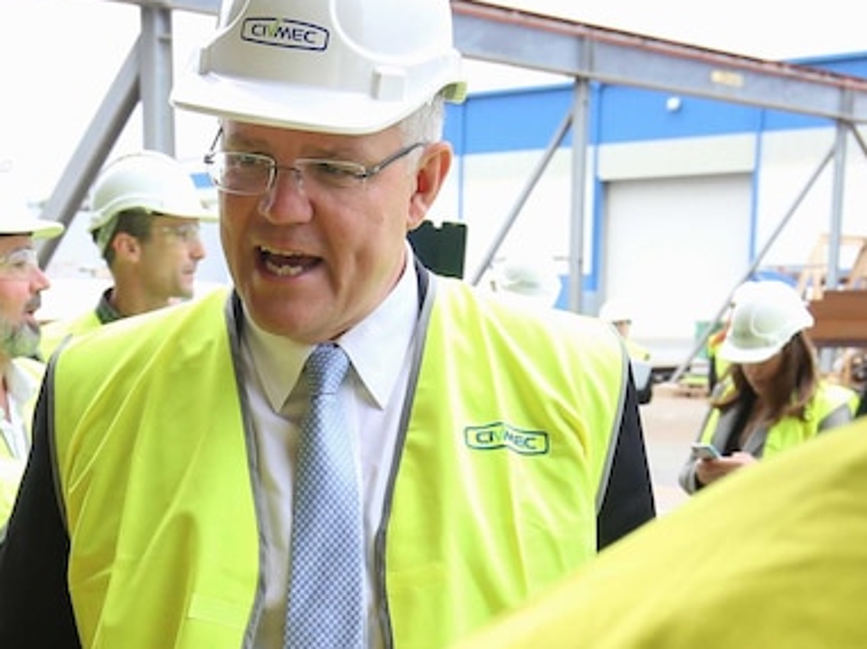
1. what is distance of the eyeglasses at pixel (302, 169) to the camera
About 67.1 inches.
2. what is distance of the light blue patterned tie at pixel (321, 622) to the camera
About 62.3 inches.
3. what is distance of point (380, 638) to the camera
About 62.7 inches.
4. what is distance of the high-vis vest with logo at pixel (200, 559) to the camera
About 62.8 inches.
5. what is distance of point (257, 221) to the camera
About 66.9 inches.
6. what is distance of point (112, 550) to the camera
About 65.9 inches.
